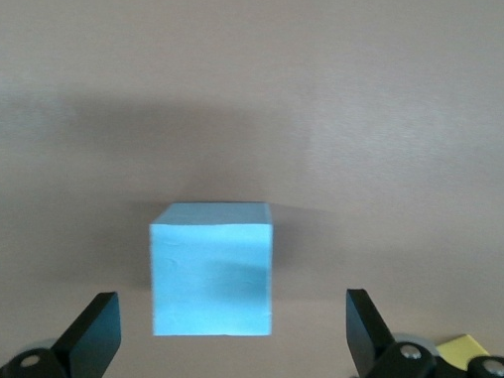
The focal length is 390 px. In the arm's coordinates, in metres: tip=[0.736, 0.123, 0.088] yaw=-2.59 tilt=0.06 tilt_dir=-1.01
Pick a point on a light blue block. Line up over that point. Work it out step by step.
Light blue block: pixel (210, 247)
Where the gripper would land: (236, 269)
Error right in the image ~ -0.014 m
Error up in the image ~ 0.012 m
Image right, in the arm's axes = (cos(yaw), sin(yaw)) = (cos(-2.59), sin(-2.59)) = (-0.852, -0.524)
Image up, in the arm's axes = (-sin(yaw), cos(yaw)) = (0.524, -0.852)
Move = error right * image right + error up * image up = -0.014 * (-0.852, -0.524) + 0.012 * (0.524, -0.852) = (0.018, -0.003) m
New position = tip + move = (0.736, 0.123) + (0.018, -0.003) = (0.754, 0.120) m
Distance to move = sqrt(0.018**2 + (-0.003)**2) = 0.018 m
Lined up before the move (within 0.02 m)? 0.018 < 0.02, so yes
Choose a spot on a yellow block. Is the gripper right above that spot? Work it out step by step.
Yellow block: pixel (457, 351)
Where the gripper would land: (236, 269)
Error right in the image ~ 0.142 m
Error up in the image ~ -0.074 m
Image right, in the arm's axes = (cos(yaw), sin(yaw)) = (cos(-2.59), sin(-2.59)) = (-0.852, -0.524)
Image up, in the arm's axes = (-sin(yaw), cos(yaw)) = (0.524, -0.852)
Move = error right * image right + error up * image up = 0.142 * (-0.852, -0.524) + (-0.074) * (0.524, -0.852) = (-0.160, -0.011) m
New position = tip + move = (0.736, 0.123) + (-0.160, -0.011) = (0.576, 0.112) m
Distance to move = sqrt((-0.160)**2 + (-0.011)**2) = 0.160 m
Lined up (within 0.02 m)? 0.160 >= 0.02, so no
